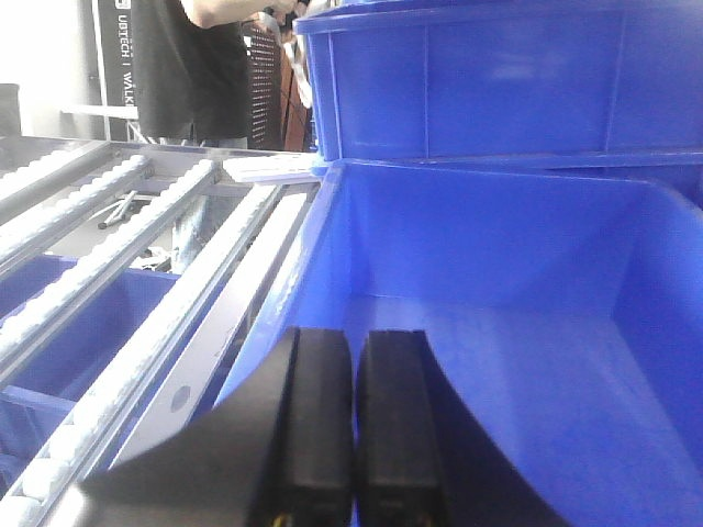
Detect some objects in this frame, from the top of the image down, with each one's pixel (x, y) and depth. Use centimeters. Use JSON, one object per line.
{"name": "blue plastic bin", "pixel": [410, 78], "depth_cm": 57.4}
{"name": "blue plastic bin", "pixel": [566, 313], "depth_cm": 62.9}
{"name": "metal roller rack", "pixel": [157, 381], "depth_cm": 55.4}

